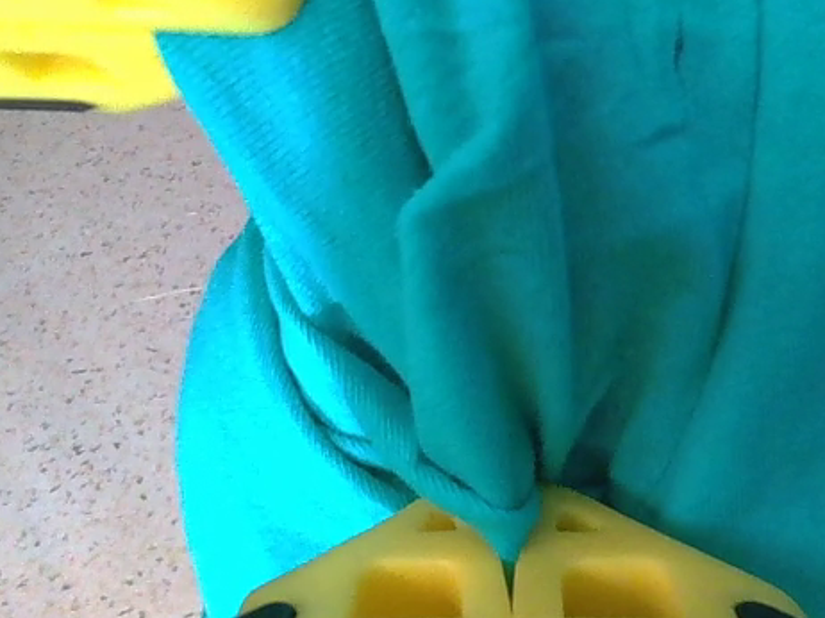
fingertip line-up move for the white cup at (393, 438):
no white cup in this image
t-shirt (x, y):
(786, 190)
